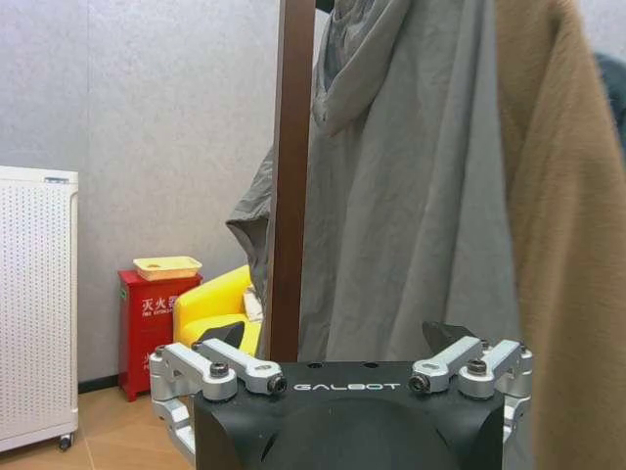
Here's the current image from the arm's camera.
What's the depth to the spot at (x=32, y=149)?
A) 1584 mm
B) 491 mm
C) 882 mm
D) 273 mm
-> A
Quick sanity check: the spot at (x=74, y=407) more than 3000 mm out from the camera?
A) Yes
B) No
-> B
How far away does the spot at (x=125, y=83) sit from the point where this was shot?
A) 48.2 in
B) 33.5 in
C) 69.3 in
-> C
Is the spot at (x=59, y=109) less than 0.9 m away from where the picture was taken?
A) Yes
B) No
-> B
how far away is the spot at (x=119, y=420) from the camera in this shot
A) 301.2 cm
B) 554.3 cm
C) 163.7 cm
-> C
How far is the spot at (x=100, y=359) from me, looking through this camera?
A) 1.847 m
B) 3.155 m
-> A
